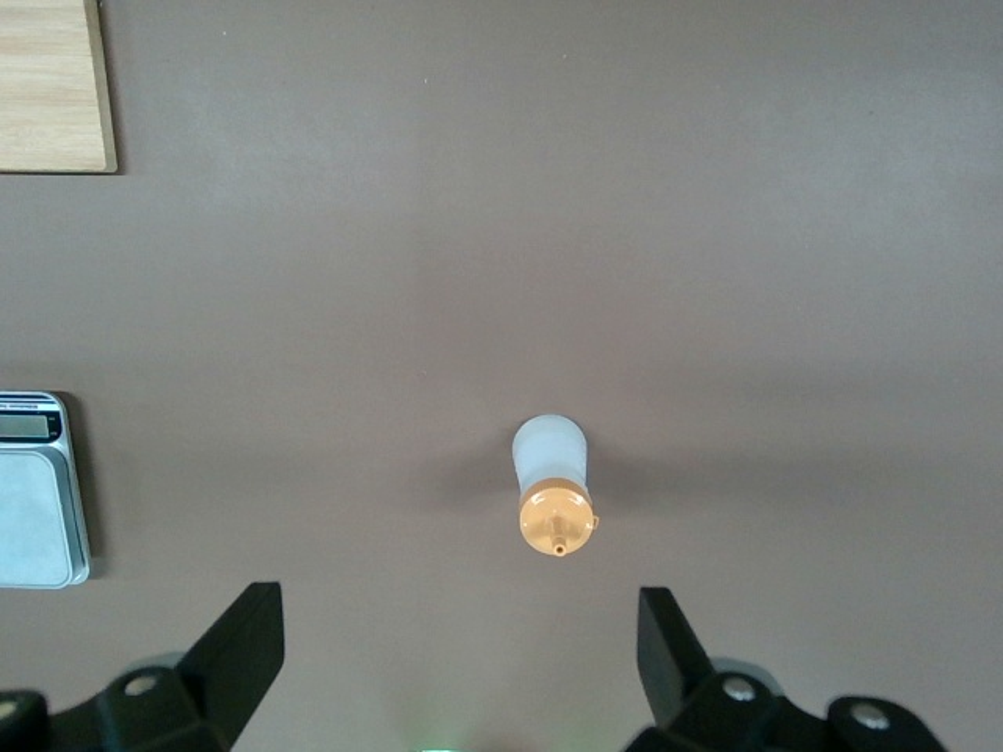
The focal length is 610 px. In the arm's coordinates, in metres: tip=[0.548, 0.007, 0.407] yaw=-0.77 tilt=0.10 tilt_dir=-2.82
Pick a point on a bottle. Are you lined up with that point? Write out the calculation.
Bottle: pixel (552, 488)
Going straight down, the gripper lands at: (509, 353)
Offset right in the picture ≈ 0.034 m
Offset up in the picture ≈ -0.073 m
Picture right, in the arm's axes = (cos(yaw), sin(yaw)) = (cos(-0.77), sin(-0.77)) = (0.718, -0.696)
Picture up, in the arm's axes = (-sin(yaw), cos(yaw)) = (0.696, 0.718)
Move = offset right * picture right + offset up * picture up = 0.034 * (0.718, -0.696) + (-0.073) * (0.696, 0.718) = (-0.026, -0.076) m
Goal = tip + move = (0.548, 0.007) + (-0.026, -0.076) = (0.522, -0.069) m
Length of the move = sqrt((-0.026)^2 + (-0.076)^2) = 0.080 m
Lined up (within 0.02 m)? 0.080 >= 0.02, so no
